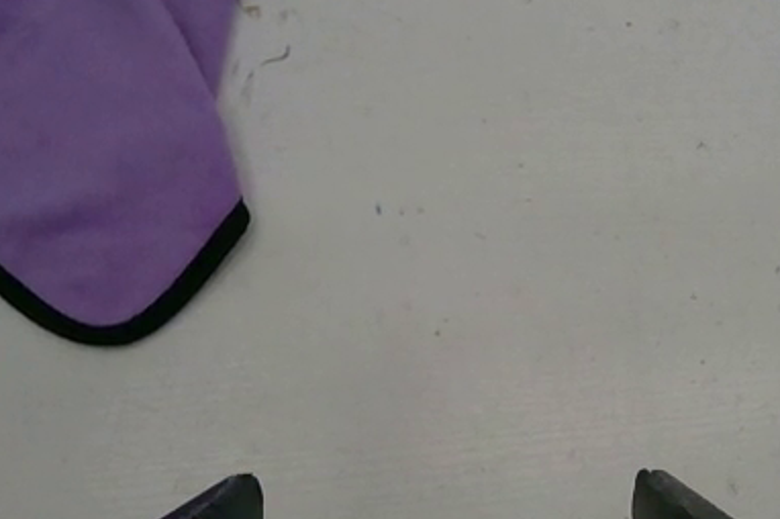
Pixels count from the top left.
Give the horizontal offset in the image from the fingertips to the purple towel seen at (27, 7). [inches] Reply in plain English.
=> Roughly 8.0 inches left.
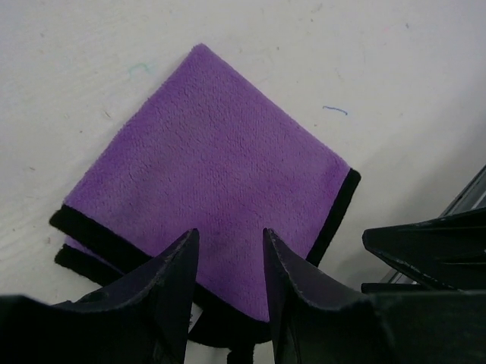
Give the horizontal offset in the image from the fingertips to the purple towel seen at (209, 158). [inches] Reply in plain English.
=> Roughly 0.6 inches left.
